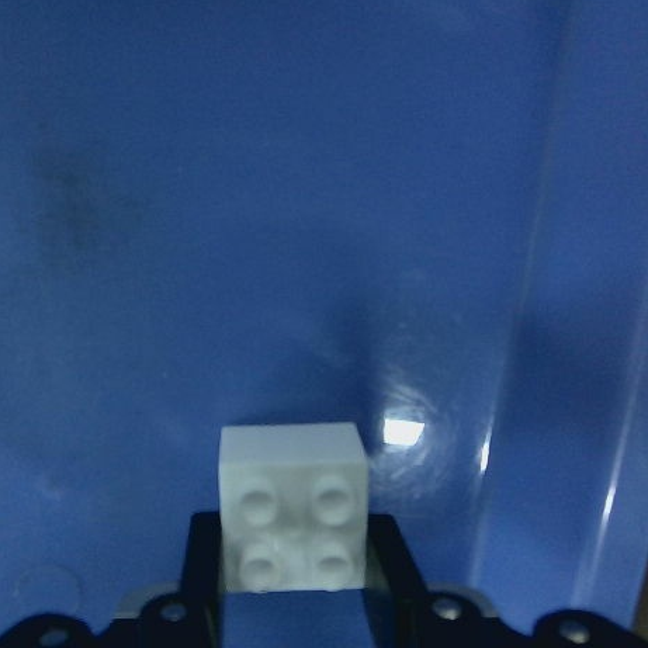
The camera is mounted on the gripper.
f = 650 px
Vertical fingertip aim correction toward the block (wrist cam): Up.
sideways offset of the block from fingertips: 0.3 cm to the left.
